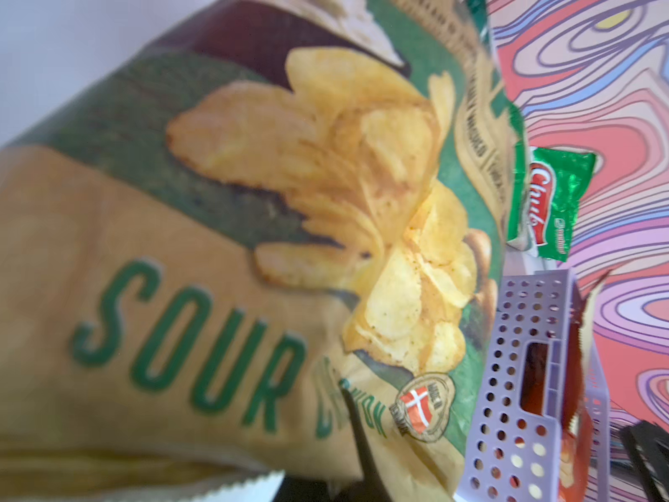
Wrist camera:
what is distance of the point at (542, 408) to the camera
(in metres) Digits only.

0.258

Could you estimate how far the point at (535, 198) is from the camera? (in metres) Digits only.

0.512

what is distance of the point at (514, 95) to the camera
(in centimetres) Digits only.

48.0

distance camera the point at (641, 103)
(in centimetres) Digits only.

40.8

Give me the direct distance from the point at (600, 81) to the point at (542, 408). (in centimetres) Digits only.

45.1

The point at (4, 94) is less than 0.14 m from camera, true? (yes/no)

Yes

